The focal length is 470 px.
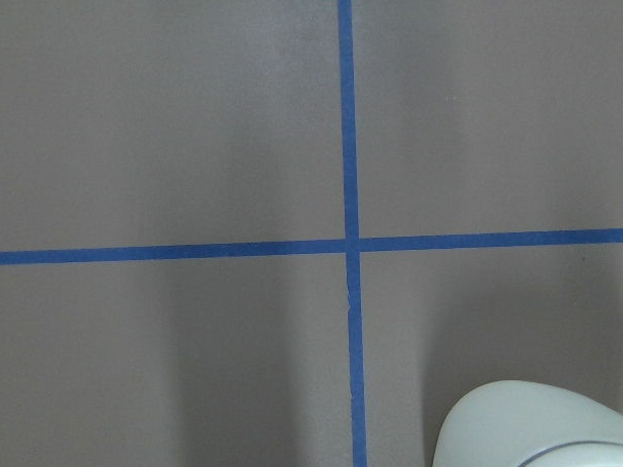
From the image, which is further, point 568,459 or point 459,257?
point 459,257

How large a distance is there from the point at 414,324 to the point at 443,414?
67 mm

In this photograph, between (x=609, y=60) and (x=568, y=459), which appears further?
(x=609, y=60)

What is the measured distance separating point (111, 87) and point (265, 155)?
0.420 feet

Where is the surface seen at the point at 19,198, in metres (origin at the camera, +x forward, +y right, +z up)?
(0.360, -0.221, 0.027)

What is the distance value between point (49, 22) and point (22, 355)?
0.832 ft

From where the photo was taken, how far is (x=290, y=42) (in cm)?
34.8

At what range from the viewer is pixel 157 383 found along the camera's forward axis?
0.352 meters

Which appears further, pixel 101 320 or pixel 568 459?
pixel 101 320

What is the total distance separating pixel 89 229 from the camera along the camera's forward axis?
0.356m

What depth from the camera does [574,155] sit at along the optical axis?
13.21 inches

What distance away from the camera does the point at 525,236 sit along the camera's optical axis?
33.7 cm

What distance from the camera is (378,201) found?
34.3 centimetres

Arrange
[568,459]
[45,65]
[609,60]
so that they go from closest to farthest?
[568,459] → [609,60] → [45,65]

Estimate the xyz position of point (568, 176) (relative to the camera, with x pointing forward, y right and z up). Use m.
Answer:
(0.336, 0.184, 0.041)

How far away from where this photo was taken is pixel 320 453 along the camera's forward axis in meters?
0.345

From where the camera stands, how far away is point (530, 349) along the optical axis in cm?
33.6

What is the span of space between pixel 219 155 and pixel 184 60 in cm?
7.6

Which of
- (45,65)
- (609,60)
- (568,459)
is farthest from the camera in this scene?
(45,65)

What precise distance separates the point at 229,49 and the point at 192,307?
19.4 cm

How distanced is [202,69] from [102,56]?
7.7 cm

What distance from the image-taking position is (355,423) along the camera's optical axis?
34.3 centimetres

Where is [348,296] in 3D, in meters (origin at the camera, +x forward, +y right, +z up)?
(0.344, 0.027, -0.046)
